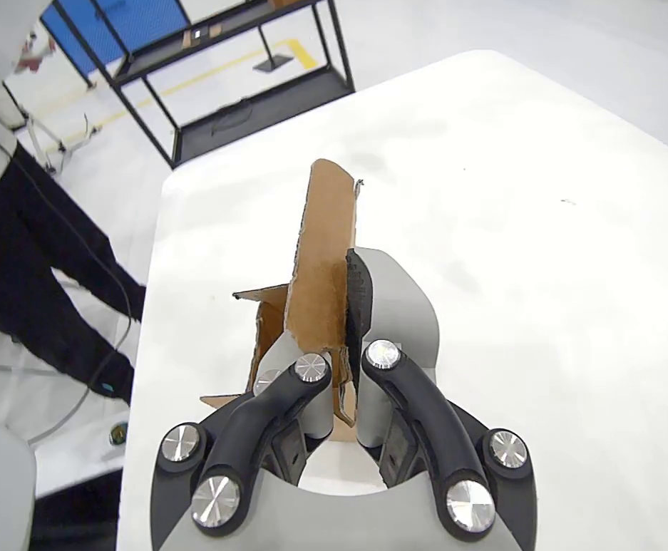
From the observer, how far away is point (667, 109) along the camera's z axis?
126.0 cm

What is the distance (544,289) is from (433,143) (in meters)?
0.25

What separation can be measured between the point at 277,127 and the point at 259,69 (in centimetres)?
239.3

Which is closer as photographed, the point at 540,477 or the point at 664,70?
the point at 540,477

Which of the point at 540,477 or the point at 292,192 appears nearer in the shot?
the point at 540,477

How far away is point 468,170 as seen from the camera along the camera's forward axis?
0.39 metres

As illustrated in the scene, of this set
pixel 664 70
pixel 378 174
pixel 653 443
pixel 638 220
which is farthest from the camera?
pixel 664 70

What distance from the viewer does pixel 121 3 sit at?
9.871ft

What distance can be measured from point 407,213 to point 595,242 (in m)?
0.18

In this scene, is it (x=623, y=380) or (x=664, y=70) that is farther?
(x=664, y=70)

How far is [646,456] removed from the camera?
188 millimetres

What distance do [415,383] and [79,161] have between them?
3.25 metres

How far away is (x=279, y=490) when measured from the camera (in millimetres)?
64

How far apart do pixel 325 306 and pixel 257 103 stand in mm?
1535

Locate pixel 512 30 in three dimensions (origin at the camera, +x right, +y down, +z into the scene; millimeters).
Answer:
(1099, -1537, 1983)

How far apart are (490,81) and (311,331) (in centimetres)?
54.3

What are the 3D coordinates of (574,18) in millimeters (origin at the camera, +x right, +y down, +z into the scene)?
(1466, -1583, 1875)

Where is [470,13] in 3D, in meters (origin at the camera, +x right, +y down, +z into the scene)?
(0.943, -1.856, 2.269)

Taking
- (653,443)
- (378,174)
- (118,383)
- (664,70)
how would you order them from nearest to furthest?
(653,443)
(378,174)
(118,383)
(664,70)

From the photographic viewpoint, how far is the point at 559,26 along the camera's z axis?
1.86 metres

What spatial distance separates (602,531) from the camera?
175 millimetres

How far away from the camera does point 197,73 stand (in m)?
2.92

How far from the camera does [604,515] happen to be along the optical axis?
18.0cm
